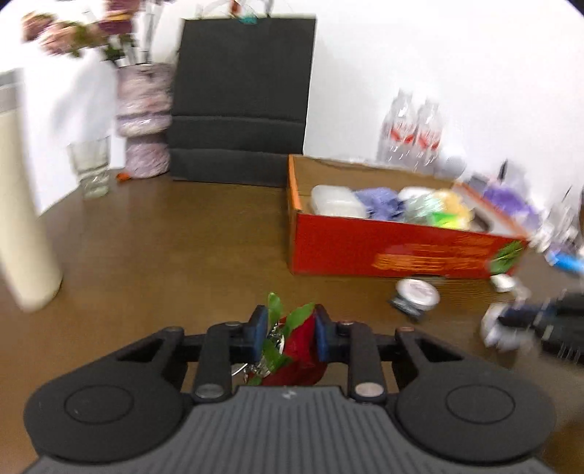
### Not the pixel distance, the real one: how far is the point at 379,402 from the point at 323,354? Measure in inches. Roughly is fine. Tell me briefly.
Looks like 2 inches.

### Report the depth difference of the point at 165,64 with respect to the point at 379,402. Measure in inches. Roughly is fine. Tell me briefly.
The point at 165,64 is farther by 13 inches.

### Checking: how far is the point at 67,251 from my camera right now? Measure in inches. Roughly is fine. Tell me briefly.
The depth is 10 inches.

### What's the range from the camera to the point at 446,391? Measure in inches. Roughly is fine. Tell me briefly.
It's 2 inches away.

